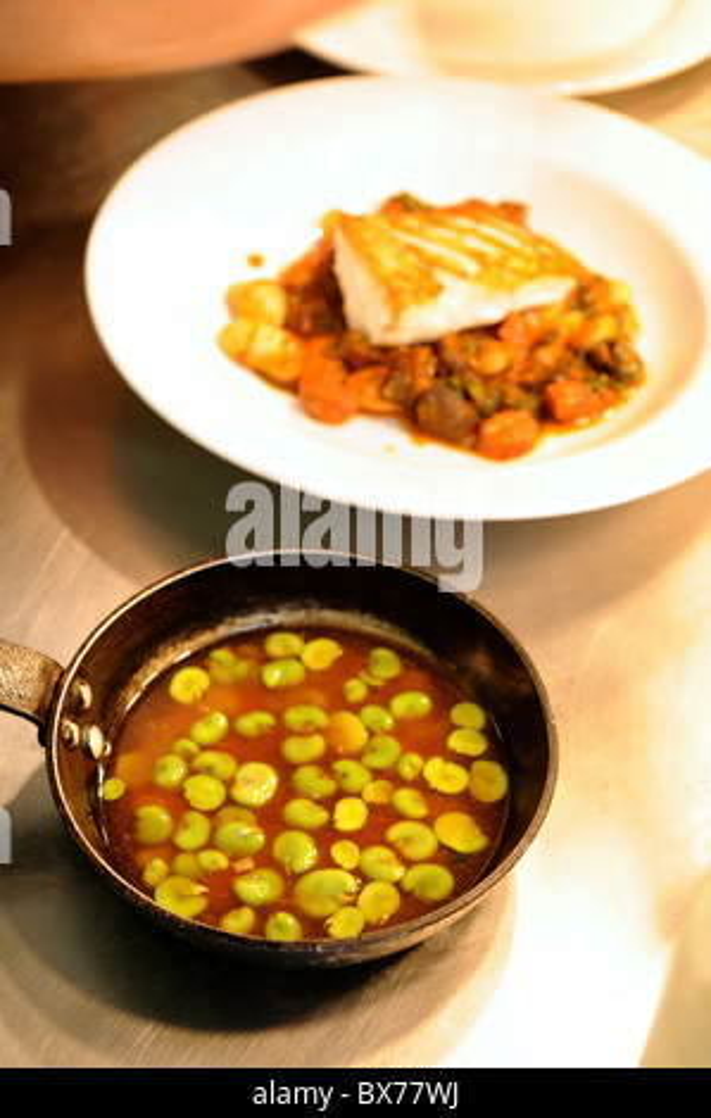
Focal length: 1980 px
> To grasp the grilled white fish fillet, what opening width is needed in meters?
0.048 m.
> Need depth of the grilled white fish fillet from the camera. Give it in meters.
0.773 m.
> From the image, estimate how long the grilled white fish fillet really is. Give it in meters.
0.095 m.
